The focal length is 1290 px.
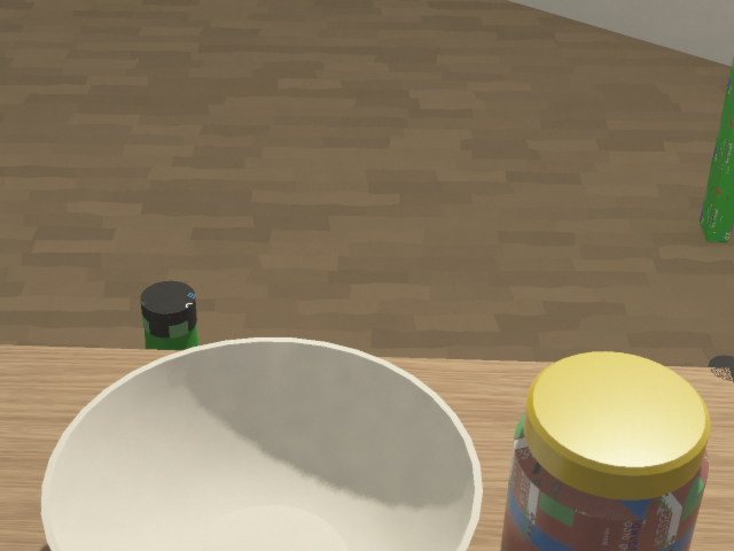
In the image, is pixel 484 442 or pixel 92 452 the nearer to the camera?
pixel 92 452

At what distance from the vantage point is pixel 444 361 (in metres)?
0.64

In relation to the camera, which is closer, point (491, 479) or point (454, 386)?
point (491, 479)

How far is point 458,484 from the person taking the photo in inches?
20.22

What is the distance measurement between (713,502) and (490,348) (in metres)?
1.66

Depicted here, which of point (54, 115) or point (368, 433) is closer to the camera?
point (368, 433)

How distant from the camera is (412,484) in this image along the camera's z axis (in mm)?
540

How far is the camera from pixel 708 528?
556 mm

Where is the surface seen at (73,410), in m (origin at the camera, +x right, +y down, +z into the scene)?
(-0.139, 0.064, 0.609)

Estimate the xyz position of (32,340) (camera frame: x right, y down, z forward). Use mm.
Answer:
(-576, 112, 2216)

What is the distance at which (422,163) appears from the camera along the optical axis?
2.71 meters

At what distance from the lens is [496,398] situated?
2.038 feet

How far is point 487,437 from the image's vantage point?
59.9cm

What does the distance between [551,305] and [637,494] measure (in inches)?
75.85

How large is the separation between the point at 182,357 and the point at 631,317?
1834mm

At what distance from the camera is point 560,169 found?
8.885 ft

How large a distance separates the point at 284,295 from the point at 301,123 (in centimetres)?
63.0
